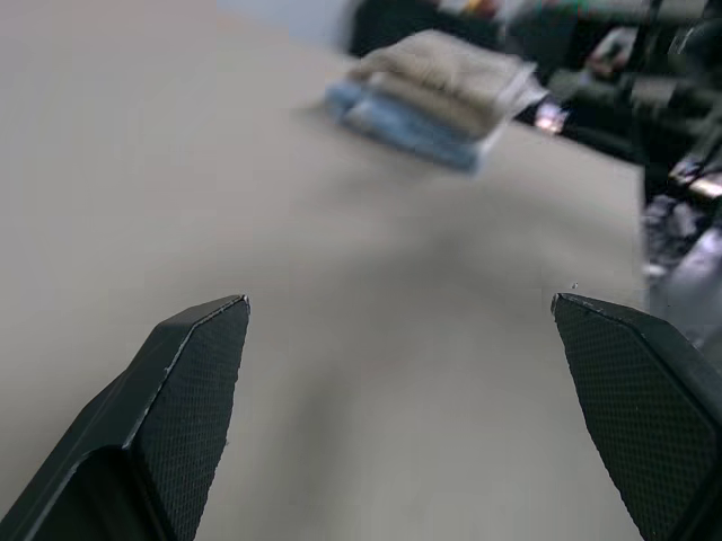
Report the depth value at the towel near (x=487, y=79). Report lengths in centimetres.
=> 40.3 centimetres
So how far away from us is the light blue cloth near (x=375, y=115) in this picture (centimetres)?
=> 41.5 centimetres
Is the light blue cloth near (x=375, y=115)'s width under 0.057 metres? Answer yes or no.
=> Yes
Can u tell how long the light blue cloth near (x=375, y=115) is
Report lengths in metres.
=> 0.163 metres
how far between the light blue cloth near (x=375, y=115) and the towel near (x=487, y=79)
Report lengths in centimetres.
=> 10.7 centimetres
